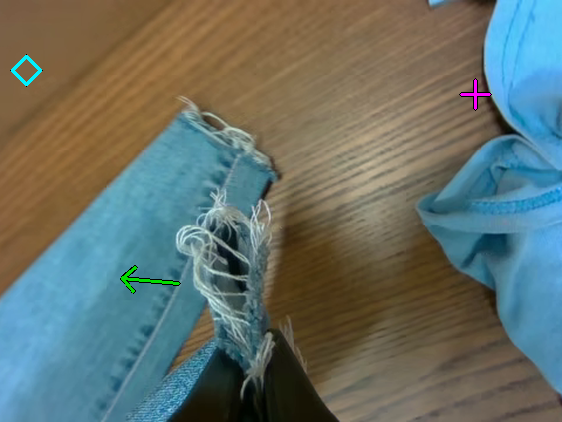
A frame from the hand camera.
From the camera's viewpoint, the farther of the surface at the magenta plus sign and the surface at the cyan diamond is the surface at the cyan diamond.
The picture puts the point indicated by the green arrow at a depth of 9.7 in.
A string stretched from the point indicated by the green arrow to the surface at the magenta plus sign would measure 9.1 in.
